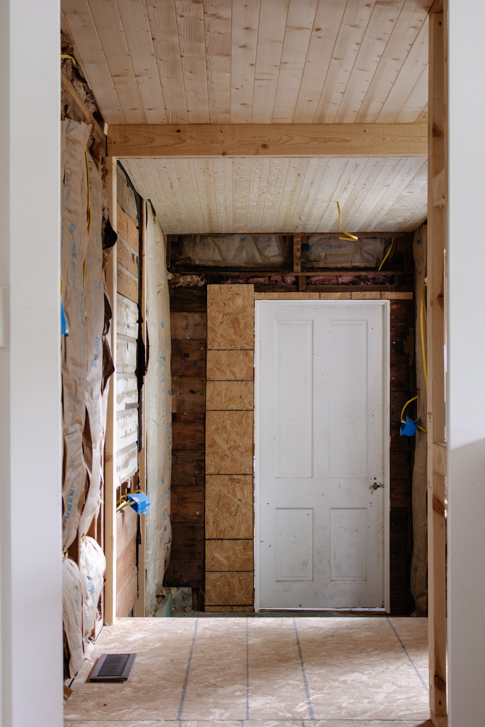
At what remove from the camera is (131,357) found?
2703mm

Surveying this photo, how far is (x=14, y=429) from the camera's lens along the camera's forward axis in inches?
42.3

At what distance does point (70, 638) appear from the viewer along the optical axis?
1624 mm

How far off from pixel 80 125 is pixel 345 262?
8.69ft

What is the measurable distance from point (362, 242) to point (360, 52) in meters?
2.27

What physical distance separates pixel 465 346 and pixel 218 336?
2.73 m

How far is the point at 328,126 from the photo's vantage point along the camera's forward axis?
2.27 m

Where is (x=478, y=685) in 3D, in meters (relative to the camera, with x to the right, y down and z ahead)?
(0.56, 0.76, 1.17)

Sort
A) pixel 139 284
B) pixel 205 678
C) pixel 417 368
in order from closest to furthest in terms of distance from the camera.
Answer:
1. pixel 205 678
2. pixel 139 284
3. pixel 417 368

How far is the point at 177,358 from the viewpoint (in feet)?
12.9

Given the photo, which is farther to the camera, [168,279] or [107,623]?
[168,279]

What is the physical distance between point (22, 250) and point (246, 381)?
9.22ft

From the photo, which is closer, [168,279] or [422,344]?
[422,344]

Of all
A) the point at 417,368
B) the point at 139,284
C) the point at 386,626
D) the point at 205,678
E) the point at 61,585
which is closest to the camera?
the point at 61,585

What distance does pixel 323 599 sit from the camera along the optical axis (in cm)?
376

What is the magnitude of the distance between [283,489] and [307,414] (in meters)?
0.61

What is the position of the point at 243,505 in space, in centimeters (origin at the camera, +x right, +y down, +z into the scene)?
(1, 108, 379)

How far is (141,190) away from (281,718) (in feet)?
8.64

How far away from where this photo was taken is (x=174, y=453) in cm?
390

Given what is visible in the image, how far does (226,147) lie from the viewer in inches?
89.1

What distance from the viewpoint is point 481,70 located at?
3.98ft

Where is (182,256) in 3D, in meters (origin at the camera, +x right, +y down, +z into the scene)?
(-0.48, -0.86, 3.96)

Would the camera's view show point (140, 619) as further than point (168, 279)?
No
